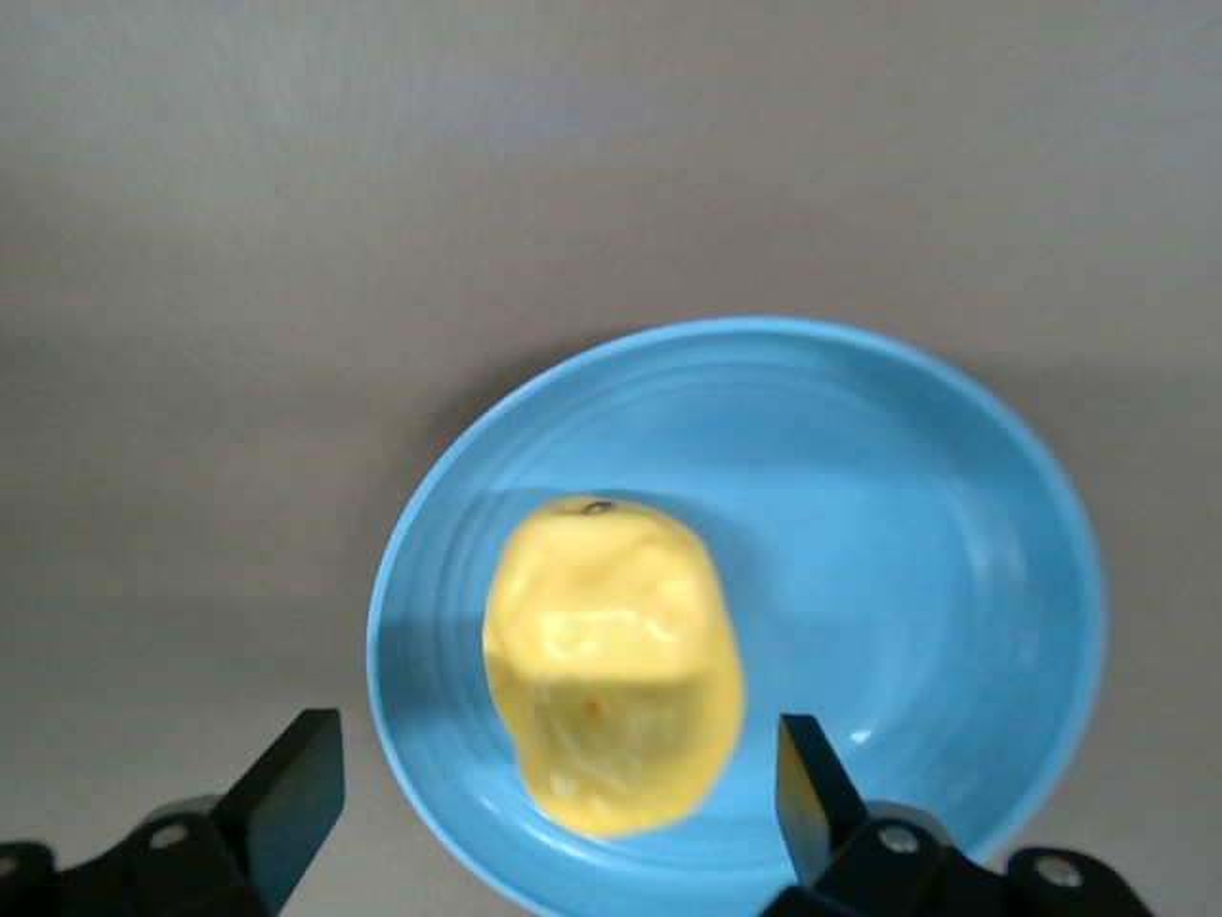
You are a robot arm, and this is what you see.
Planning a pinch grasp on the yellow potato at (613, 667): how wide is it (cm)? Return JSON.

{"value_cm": 6.0}

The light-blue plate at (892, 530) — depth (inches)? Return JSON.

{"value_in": 8.2}

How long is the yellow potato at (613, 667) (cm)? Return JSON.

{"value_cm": 8.4}

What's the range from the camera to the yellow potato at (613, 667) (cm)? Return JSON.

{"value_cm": 16.6}

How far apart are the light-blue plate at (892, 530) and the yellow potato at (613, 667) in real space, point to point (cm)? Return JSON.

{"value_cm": 9.2}

